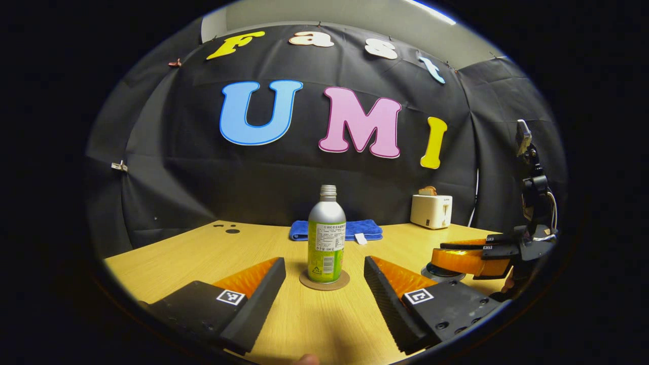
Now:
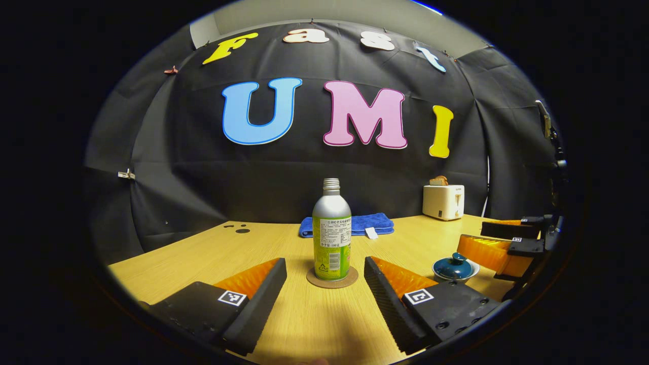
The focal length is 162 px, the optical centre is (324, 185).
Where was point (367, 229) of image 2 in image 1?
[356, 235]
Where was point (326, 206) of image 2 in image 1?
moved
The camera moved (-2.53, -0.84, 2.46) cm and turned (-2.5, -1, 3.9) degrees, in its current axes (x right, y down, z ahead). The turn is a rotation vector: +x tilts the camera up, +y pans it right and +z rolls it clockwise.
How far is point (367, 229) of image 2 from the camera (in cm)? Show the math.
Match in image 1: (356, 235)
Lens distortion: too large to triangulate
Estimated depth ≈ 50.4 cm
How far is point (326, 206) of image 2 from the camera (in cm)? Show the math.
Match in image 1: it moved, so can't triangulate
Estimated depth ≈ 23.6 cm
